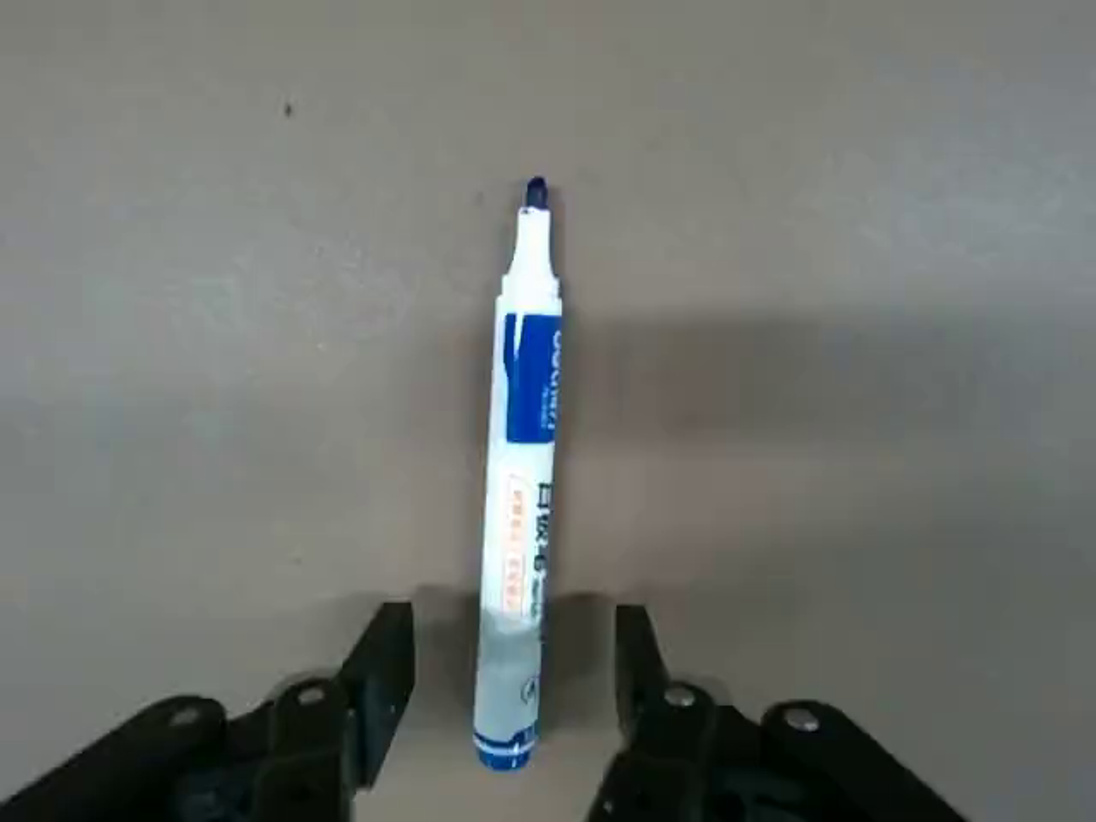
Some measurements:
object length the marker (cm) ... 13.7
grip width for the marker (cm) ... 1.4
